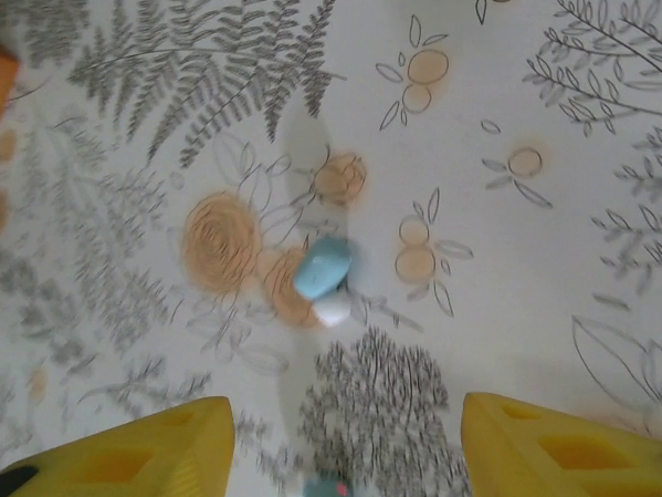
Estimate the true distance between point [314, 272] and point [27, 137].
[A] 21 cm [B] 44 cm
A
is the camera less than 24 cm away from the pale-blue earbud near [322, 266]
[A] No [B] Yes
B
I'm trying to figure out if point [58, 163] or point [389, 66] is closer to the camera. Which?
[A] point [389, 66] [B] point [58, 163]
A
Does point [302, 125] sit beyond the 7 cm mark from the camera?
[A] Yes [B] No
A
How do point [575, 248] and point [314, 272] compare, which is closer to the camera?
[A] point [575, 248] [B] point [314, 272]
A
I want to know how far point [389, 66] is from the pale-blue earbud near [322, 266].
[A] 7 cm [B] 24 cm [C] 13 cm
A
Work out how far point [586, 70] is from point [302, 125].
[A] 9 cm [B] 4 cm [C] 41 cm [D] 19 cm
A
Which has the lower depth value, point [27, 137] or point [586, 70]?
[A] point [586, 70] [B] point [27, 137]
A
